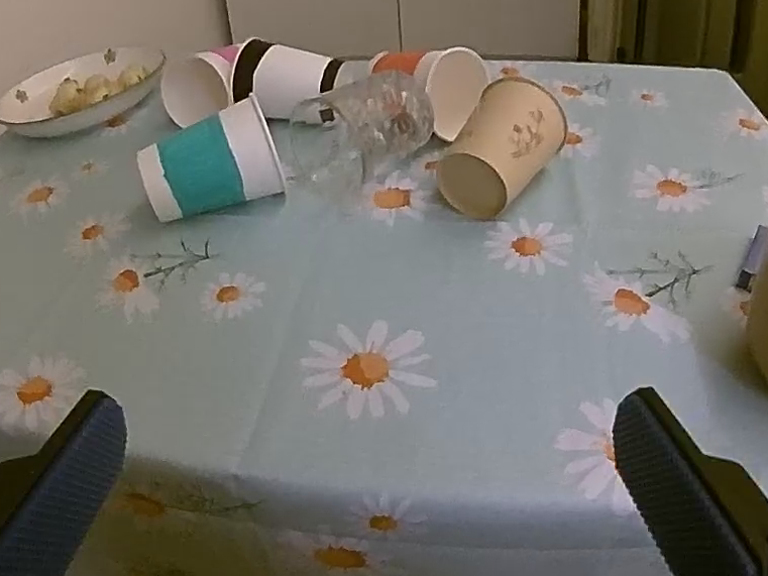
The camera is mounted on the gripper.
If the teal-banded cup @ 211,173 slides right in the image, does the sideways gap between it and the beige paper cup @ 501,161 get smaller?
yes
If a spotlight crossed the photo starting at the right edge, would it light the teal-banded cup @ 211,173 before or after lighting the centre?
after
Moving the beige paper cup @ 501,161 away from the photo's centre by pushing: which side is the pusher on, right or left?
left
